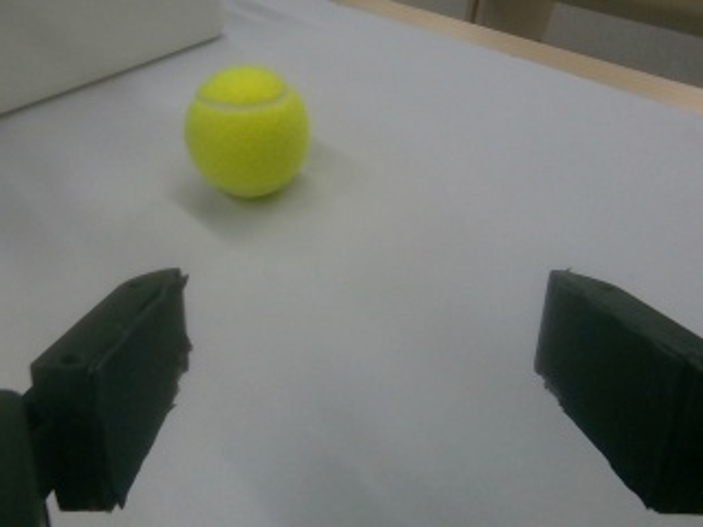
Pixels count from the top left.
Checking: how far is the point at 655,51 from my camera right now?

1.903 m

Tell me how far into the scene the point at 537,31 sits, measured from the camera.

2.061 m

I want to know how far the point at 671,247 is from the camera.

0.257 m

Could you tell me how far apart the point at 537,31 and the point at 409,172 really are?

2.126 m

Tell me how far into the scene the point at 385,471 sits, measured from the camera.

0.172 m

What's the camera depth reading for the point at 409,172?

0.297 m

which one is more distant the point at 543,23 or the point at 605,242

The point at 543,23

